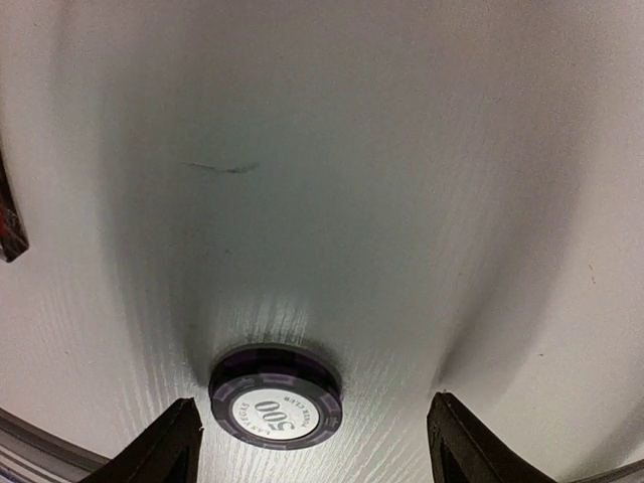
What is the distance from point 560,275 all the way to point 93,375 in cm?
15.3

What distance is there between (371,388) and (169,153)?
8.4 cm

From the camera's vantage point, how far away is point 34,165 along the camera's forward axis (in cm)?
6.8

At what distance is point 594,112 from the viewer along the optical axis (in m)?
0.061

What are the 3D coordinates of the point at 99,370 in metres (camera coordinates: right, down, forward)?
(-0.074, 0.044, 0.097)

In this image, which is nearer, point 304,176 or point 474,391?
point 304,176

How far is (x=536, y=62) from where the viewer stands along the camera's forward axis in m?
0.058

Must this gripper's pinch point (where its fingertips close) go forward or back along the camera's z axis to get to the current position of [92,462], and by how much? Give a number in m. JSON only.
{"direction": "forward", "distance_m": 0.034}

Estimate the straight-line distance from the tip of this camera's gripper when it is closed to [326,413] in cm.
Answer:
0.5

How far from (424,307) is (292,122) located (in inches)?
2.15

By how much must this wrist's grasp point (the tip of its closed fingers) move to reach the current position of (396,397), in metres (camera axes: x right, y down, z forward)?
(0.026, -0.004, 0.005)

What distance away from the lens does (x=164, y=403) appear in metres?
0.102

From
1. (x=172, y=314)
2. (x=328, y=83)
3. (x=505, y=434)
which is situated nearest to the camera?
(x=328, y=83)

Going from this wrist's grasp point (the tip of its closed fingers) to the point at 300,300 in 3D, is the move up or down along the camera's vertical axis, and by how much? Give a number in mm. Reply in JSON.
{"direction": "up", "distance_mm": 38}

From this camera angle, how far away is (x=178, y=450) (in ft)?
0.250

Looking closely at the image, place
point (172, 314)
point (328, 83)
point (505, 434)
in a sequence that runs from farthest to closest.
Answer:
point (505, 434)
point (172, 314)
point (328, 83)

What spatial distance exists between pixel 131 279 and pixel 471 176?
0.282 ft

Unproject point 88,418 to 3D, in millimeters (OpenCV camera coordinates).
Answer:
(-95, 74, 111)

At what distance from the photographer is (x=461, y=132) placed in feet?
0.215

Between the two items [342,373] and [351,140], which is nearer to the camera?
[351,140]

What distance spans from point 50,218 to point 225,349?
2.39 inches

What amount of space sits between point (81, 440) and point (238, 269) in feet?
0.443

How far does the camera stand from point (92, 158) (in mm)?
68

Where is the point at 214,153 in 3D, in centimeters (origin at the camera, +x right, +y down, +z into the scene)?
(-2.1, -1.8, 6.8)

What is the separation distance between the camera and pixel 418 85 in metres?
0.062

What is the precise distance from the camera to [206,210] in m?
0.073
